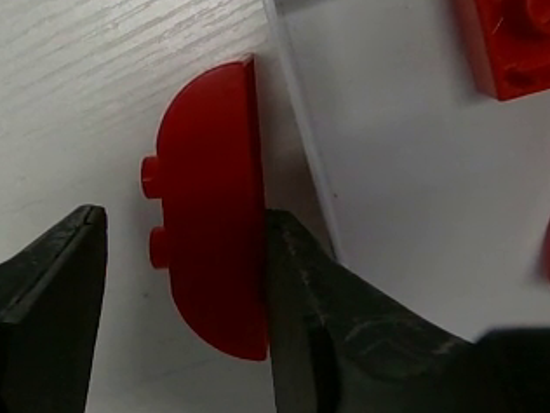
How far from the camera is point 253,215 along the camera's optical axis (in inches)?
5.53

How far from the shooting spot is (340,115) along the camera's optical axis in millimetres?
163

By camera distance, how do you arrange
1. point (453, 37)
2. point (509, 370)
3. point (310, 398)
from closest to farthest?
point (509, 370) → point (310, 398) → point (453, 37)

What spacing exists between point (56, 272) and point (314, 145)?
3.15 inches

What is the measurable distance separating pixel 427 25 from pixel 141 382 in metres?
0.117

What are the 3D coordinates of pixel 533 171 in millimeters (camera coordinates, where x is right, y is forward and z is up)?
(60, 165, 8)

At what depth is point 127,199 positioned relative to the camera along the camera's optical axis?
17.2cm

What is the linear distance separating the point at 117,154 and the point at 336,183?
0.055 metres

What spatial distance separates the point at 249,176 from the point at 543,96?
72 millimetres

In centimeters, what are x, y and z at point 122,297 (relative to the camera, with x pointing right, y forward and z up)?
(-4.0, 17.9, -2.4)

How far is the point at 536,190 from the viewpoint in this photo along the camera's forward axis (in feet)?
0.545

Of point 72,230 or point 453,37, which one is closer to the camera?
point 72,230

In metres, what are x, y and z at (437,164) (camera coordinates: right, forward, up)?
(0.038, 0.165, 0.010)

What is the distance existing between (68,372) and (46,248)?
0.020 metres

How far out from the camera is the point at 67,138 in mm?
168

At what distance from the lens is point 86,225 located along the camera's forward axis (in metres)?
0.127

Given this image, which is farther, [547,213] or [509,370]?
[547,213]

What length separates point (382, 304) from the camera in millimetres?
94

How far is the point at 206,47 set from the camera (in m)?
0.161

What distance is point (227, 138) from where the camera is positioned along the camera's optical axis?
137 mm

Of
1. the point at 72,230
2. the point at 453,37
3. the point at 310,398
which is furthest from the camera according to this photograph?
the point at 453,37

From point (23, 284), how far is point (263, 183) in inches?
2.92

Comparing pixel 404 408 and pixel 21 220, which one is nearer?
pixel 404 408
